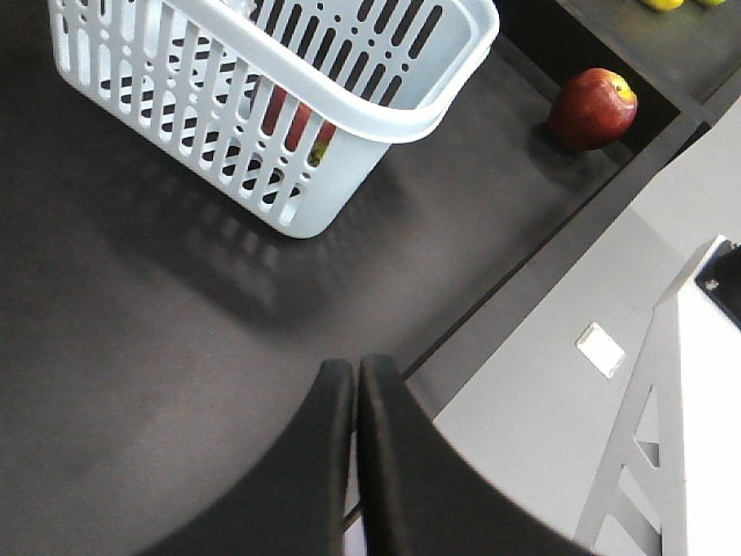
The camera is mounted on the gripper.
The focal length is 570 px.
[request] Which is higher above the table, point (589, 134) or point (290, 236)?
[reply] point (589, 134)
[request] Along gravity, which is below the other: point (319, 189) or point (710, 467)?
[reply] point (710, 467)
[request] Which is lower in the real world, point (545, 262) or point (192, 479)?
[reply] point (192, 479)
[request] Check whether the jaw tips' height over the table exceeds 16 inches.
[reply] no
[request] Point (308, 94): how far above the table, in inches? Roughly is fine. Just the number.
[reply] 5
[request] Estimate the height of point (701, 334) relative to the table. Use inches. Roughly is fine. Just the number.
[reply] 3
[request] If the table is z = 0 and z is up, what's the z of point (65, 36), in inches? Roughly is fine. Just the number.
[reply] 2
